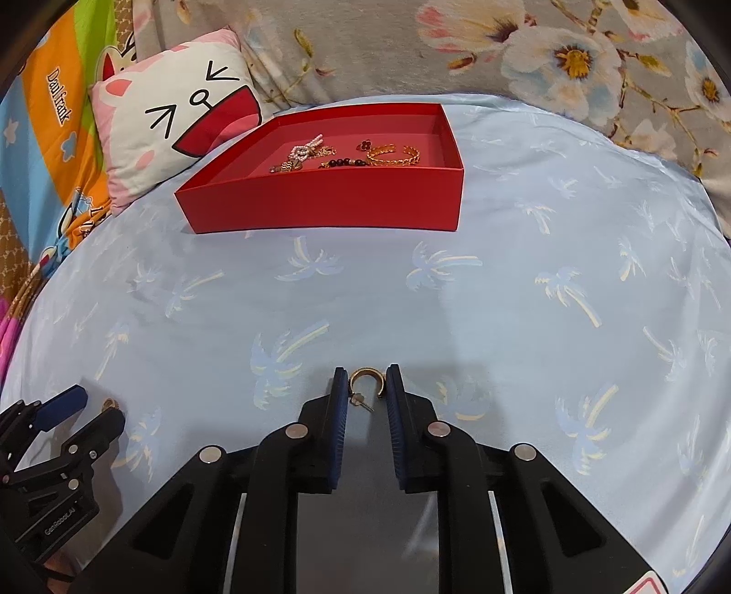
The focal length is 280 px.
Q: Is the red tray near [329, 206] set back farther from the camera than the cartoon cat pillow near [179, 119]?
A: No.
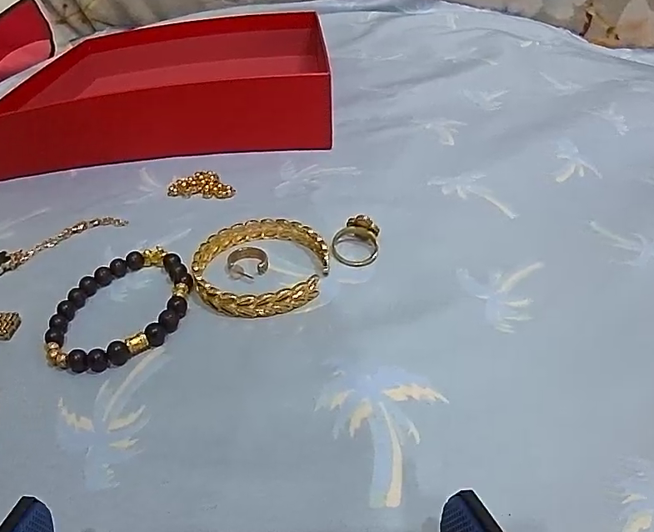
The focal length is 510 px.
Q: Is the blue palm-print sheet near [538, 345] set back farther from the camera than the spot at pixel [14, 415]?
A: Yes.
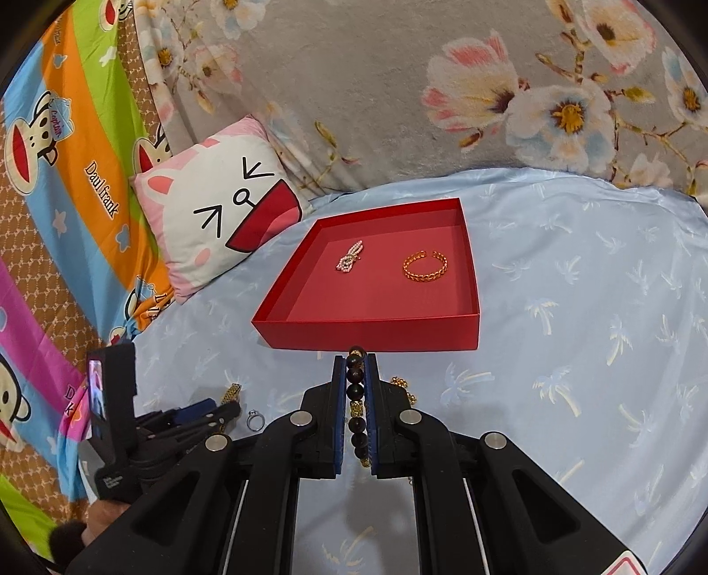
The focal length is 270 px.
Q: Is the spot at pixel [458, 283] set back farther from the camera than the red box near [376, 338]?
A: Yes.
